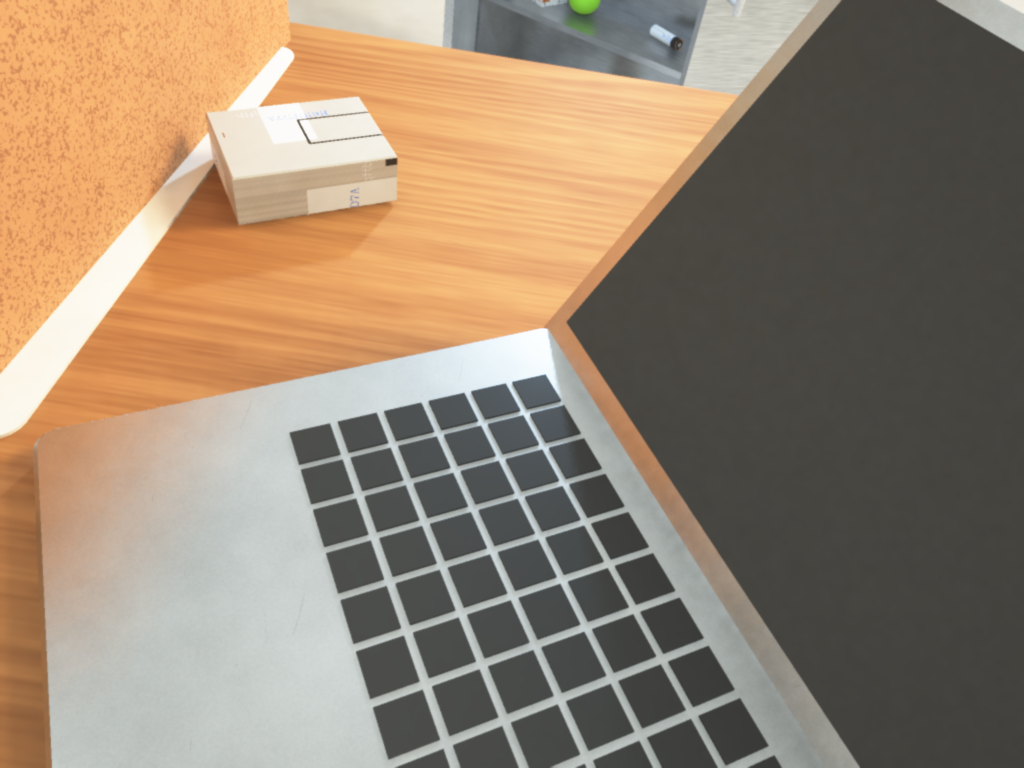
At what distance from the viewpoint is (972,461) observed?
9.32 inches

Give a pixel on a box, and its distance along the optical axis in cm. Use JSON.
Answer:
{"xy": [301, 159], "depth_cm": 41.5}

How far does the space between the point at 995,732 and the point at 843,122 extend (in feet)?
0.658

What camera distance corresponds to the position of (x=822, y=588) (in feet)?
0.855

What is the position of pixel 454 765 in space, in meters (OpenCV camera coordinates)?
(-0.017, 0.112, 0.237)

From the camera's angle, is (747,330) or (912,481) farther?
(747,330)

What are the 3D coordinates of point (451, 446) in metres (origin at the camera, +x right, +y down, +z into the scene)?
(-0.024, 0.025, 0.318)

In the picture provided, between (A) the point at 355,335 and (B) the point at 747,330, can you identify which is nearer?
(B) the point at 747,330

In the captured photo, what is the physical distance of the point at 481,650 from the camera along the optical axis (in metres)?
0.262

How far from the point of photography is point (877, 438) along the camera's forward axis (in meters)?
0.257

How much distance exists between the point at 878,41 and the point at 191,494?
0.960 feet

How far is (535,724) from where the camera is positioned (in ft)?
0.812

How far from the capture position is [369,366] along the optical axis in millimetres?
344

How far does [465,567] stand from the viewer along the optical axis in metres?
0.282

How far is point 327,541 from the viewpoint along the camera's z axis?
0.283 meters

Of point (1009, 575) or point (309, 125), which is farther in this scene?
point (309, 125)

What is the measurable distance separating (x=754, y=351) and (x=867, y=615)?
0.320 feet

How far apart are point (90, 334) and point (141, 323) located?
21mm
